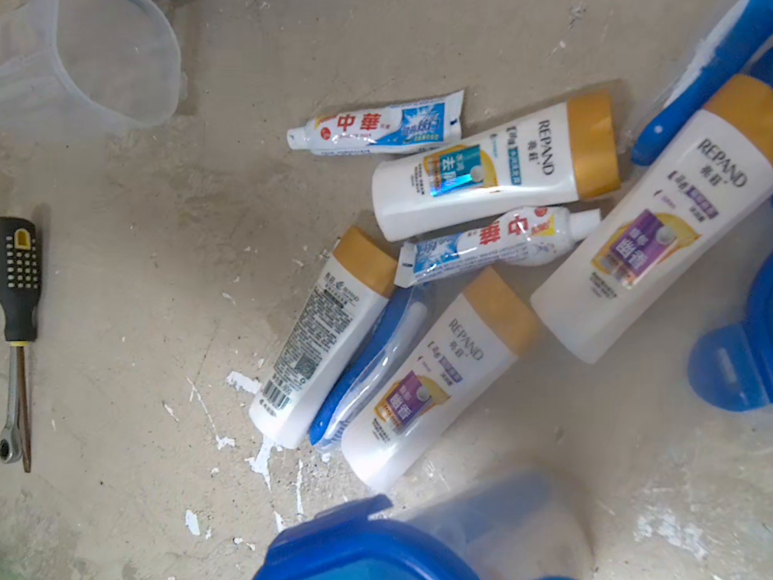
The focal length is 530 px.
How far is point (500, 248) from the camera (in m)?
0.25
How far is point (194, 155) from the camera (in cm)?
35.8
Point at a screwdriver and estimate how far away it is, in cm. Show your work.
Position in the image: (17, 278)
Opposite edges: (16, 217), (23, 470)
Apparent size = √((23 − 16)² + (470 − 217)²) = 253 px
Actual size ≈ 19.1 cm
Distance from the camera = focal length × actual size ÷ apparent size = 530 × 19.1 ÷ 253 = 40.0 cm
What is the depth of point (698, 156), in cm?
20.7
